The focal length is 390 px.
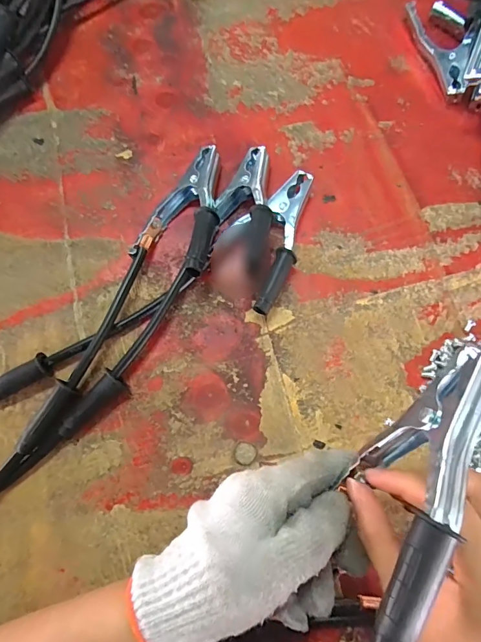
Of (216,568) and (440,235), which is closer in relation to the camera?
(216,568)

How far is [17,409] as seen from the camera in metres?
0.330

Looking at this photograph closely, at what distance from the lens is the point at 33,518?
0.997ft

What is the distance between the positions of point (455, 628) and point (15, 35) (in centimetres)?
60.0

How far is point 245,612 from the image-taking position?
0.190 metres

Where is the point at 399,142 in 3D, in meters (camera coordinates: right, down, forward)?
(0.172, -0.193, 0.419)

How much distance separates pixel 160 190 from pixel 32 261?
5.60 inches

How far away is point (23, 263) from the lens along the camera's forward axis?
36.7cm

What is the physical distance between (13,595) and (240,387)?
0.233 m

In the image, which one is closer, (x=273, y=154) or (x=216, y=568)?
(x=216, y=568)

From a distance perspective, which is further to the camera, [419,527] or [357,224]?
[357,224]

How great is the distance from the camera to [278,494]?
0.705 ft

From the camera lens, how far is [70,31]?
46.7 centimetres

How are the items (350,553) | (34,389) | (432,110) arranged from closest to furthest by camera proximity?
1. (350,553)
2. (34,389)
3. (432,110)

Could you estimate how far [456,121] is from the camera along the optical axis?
1.404 feet

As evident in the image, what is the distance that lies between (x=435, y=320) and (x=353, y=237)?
0.358 feet

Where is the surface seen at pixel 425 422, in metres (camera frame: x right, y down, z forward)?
(0.095, 0.052, 0.197)

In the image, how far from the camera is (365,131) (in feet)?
1.378

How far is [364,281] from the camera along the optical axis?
366 mm

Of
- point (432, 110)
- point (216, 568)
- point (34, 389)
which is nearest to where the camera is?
point (216, 568)

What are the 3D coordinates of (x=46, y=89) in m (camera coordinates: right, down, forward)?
(-0.220, -0.262, 0.438)

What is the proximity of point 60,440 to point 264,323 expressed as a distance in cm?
19.9

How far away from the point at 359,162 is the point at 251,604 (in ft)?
1.302
